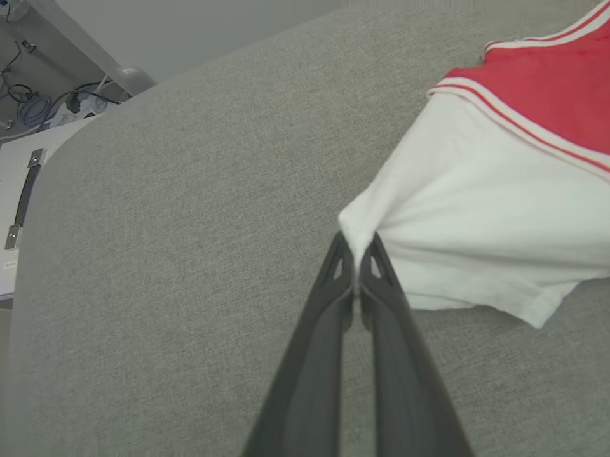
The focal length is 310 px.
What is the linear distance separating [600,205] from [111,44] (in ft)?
2.05

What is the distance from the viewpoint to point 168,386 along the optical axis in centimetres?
19.9

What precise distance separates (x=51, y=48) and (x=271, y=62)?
1310mm

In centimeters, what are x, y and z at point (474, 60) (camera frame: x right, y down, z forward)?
(12.1, -12.1, 20.4)

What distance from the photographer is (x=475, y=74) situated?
15.2cm

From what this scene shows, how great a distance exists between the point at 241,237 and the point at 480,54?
0.21m

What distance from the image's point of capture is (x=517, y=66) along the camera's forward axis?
0.523ft

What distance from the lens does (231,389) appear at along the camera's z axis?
0.611 feet

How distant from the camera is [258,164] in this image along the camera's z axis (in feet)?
0.75

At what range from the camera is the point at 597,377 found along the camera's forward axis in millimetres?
134

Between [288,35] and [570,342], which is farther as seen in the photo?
[288,35]

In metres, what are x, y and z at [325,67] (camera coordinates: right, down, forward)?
(0.016, -0.130, 0.244)

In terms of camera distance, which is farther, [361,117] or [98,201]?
[98,201]

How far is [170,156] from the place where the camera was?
0.26 metres

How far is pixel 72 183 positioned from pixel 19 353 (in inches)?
5.69

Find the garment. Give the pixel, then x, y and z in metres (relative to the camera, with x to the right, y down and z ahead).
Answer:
[495,216], at (0.076, -0.005, 0.115)

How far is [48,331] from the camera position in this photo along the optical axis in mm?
249

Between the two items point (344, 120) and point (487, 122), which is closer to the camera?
point (487, 122)
